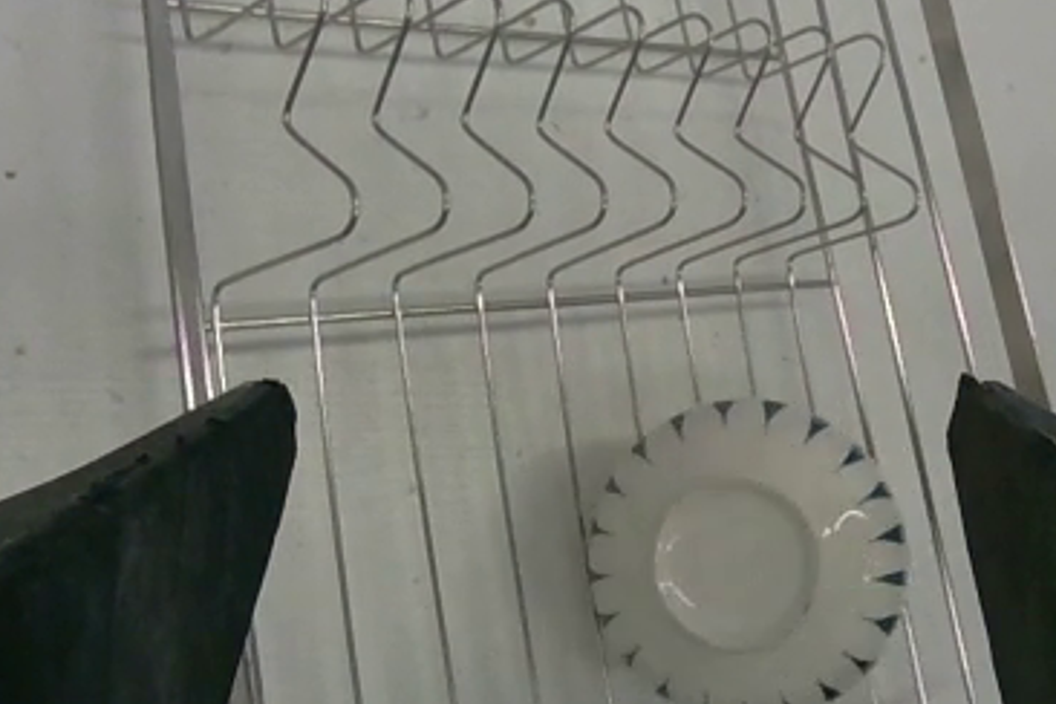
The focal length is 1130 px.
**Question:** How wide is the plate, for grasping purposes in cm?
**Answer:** Close to 11.0 centimeters.

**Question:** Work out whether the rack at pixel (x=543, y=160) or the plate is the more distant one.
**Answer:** The rack, it's more distant.

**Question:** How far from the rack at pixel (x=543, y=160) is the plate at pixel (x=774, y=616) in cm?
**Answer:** About 20.4 centimeters apart.

